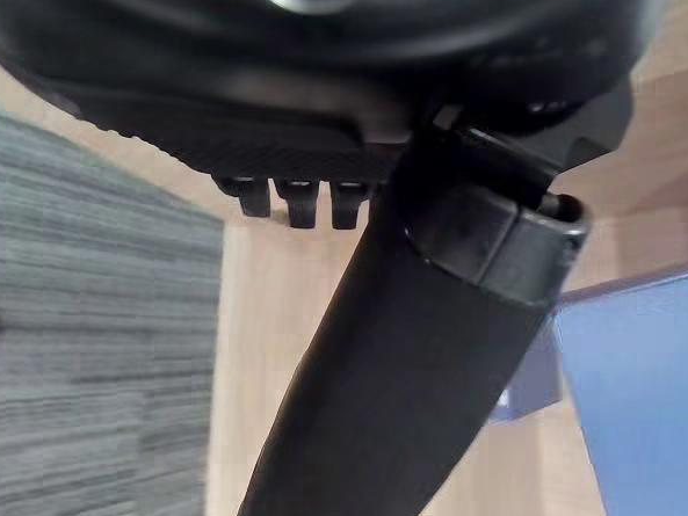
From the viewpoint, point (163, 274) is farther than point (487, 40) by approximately 58 cm.
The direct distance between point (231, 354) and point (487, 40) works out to 68 cm.
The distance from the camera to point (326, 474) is 6 cm.
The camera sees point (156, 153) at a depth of 49 cm.
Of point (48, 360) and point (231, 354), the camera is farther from point (231, 354).
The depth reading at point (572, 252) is 5 cm.
